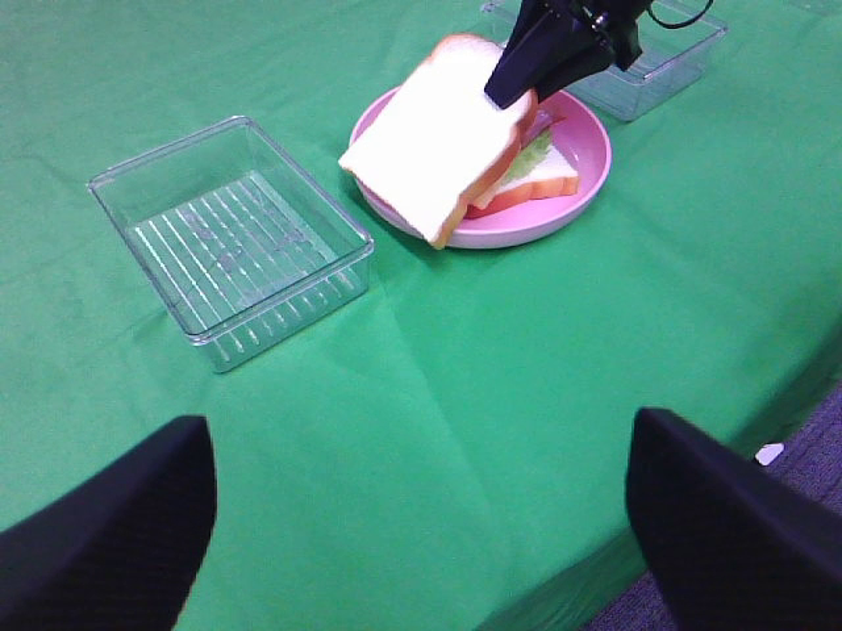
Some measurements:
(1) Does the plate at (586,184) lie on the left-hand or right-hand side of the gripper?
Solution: Right.
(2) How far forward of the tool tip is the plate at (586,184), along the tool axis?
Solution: About 40.3 cm.
